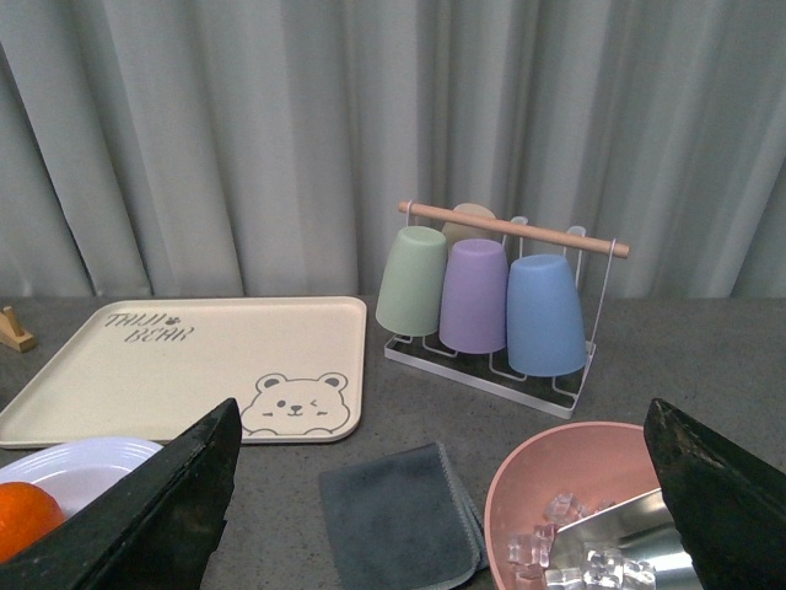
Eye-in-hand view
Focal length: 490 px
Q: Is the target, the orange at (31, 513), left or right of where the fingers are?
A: Left.
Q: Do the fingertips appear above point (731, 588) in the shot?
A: Yes.
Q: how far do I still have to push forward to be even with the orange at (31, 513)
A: ~15.3 centimetres.
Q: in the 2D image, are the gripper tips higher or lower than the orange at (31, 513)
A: Higher.
